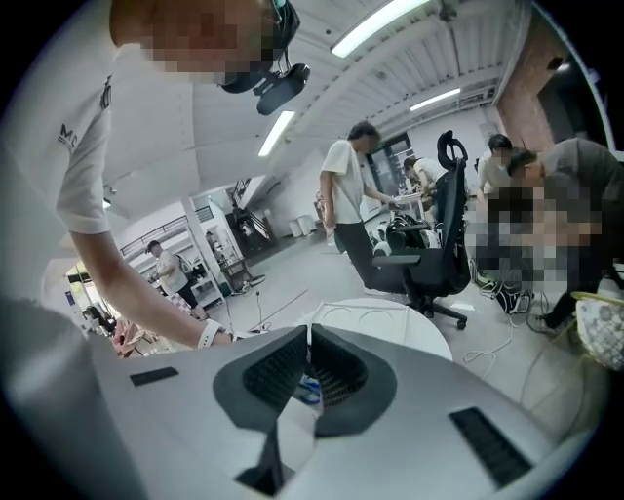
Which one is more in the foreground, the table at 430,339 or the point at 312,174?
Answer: the table at 430,339
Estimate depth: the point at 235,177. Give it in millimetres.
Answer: approximately 3181 mm
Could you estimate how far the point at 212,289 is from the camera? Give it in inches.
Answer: approximately 113.1 in
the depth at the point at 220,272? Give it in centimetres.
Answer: approximately 303.8 cm
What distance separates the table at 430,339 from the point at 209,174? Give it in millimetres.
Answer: approximately 4027 mm
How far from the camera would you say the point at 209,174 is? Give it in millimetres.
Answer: approximately 2683 mm
